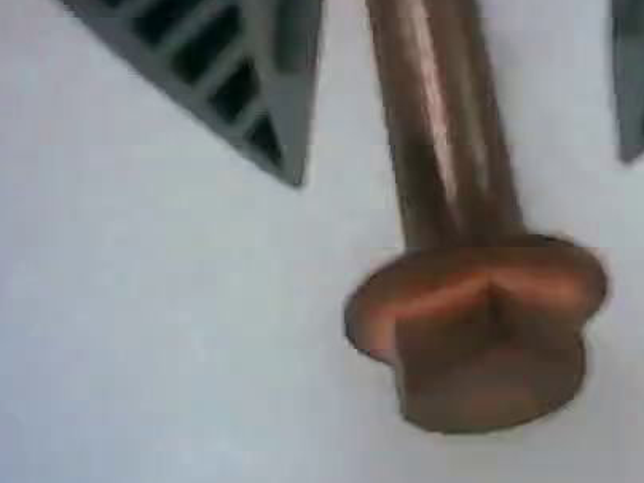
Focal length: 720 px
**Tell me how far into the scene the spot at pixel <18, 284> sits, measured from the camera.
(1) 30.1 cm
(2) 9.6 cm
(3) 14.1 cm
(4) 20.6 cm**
3

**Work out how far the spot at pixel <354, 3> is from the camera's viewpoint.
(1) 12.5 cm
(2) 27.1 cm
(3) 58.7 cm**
1

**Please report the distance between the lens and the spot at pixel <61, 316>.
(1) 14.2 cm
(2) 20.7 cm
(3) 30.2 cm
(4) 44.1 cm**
1

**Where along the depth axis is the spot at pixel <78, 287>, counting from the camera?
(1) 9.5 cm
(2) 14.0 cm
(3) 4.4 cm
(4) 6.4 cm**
2

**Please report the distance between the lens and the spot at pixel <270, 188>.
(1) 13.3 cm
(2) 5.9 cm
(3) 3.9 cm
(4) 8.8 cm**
1

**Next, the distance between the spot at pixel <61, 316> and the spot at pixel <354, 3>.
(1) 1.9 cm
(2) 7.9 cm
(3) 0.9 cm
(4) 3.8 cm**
2

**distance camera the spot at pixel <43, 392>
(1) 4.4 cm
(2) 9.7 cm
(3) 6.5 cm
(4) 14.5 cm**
4

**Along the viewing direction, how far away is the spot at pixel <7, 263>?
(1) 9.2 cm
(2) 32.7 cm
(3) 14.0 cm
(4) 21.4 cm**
3

